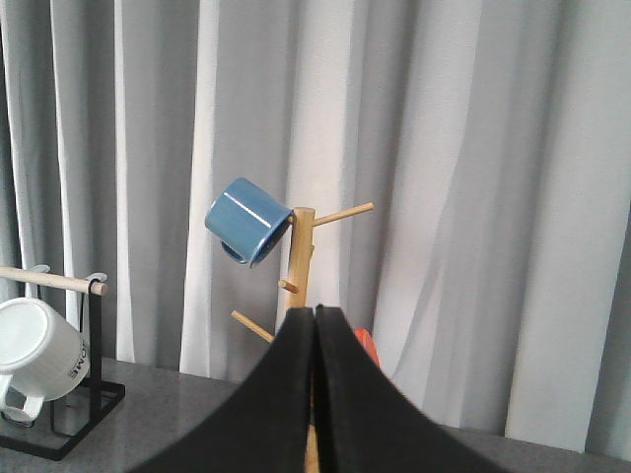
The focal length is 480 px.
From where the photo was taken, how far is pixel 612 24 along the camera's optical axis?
502mm

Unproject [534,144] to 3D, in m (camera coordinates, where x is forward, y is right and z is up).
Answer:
(0.577, 0.263, 0.095)

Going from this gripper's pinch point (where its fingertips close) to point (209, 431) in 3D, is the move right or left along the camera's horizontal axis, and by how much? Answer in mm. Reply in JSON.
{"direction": "left", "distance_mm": 17}

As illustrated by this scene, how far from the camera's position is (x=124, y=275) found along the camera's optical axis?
0.695 m

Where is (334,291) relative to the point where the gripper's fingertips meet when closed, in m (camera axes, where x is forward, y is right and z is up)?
(0.507, 0.026, -0.053)

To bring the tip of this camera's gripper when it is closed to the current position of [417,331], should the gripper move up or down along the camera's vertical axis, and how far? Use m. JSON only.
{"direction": "down", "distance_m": 0.104}

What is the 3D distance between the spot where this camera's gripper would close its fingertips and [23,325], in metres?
0.468

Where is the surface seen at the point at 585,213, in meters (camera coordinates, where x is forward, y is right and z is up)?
(0.543, 0.303, 0.013)

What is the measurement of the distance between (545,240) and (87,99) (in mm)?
627

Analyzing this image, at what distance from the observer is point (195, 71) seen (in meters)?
0.645

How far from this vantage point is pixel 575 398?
59.6cm

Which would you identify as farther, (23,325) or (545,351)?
(545,351)

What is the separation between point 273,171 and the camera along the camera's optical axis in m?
0.659

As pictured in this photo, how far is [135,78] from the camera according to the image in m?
0.633

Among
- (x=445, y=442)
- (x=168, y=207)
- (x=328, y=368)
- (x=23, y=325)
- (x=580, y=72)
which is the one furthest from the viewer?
(x=168, y=207)

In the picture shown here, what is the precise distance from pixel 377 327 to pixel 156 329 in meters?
0.338

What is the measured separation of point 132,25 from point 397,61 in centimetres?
33.3

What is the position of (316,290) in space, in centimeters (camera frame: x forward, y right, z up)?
(63.2, 0.6, -8.5)

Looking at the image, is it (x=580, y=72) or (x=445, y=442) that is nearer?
(x=445, y=442)

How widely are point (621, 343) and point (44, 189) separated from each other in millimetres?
804

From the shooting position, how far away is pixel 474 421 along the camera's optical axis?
658mm

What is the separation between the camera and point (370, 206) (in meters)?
0.471

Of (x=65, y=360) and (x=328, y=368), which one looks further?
(x=65, y=360)

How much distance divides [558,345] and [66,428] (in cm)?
58.0

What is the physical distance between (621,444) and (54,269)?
826mm

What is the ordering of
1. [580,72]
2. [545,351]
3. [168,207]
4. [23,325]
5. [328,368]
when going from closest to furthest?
1. [328,368]
2. [23,325]
3. [580,72]
4. [545,351]
5. [168,207]

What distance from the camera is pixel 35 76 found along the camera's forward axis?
681 mm
